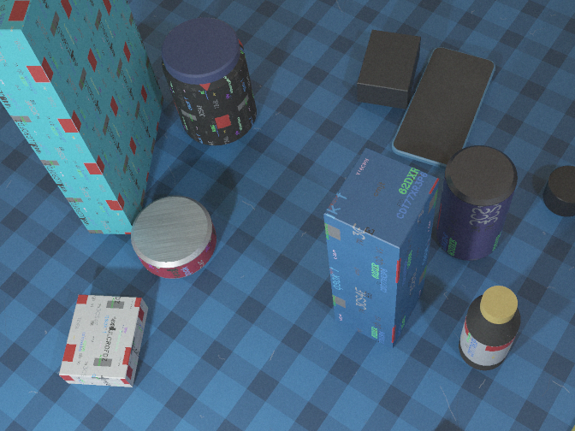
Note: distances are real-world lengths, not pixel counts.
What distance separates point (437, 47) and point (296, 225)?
0.946 ft

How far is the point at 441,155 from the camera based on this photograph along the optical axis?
0.857m

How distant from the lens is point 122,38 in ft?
2.595

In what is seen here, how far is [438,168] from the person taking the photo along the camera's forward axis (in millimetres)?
858

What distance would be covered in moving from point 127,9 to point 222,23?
97 millimetres

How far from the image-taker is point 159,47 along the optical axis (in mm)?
982

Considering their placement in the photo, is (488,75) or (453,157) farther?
(488,75)

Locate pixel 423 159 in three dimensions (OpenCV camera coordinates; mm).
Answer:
(151, -62, 858)

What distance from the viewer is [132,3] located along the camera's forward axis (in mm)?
1022

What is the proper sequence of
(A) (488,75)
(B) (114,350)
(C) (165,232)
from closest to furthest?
1. (B) (114,350)
2. (C) (165,232)
3. (A) (488,75)

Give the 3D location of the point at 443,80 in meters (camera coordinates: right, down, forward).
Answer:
(0.183, -0.158, 0.906)

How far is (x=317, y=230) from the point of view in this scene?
835 mm

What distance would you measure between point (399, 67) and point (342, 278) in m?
0.316

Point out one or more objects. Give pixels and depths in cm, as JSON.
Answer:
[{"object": "jar", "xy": [209, 80], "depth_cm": 80.0}, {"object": "bottle", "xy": [489, 328], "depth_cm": 66.7}, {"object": "box", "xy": [388, 69], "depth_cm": 88.8}, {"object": "can", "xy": [174, 237], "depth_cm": 80.7}]

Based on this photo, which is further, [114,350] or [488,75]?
[488,75]

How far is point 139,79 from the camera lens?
2.784 feet

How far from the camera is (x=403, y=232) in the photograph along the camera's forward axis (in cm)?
57.7

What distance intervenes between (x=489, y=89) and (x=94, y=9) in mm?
455
